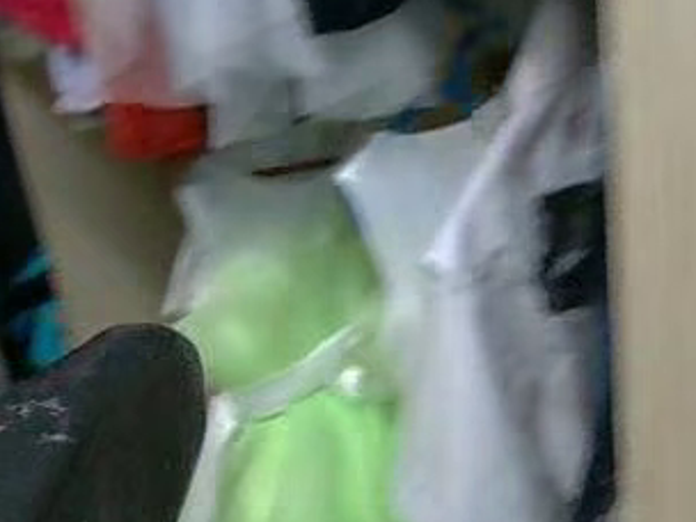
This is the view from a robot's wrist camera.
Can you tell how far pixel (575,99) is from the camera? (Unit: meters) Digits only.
0.517
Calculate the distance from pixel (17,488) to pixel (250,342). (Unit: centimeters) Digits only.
66.2
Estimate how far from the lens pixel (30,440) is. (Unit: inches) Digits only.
2.7
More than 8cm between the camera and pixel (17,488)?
No.
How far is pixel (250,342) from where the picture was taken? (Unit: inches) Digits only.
28.4
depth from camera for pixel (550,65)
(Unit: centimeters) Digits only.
51.1
